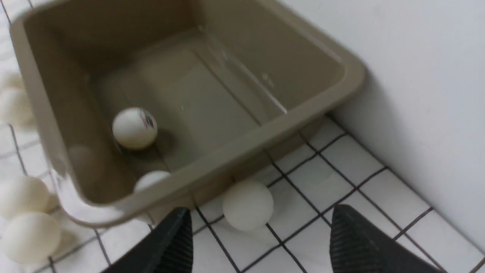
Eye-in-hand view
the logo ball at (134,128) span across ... 41 mm
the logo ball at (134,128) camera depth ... 316 mm
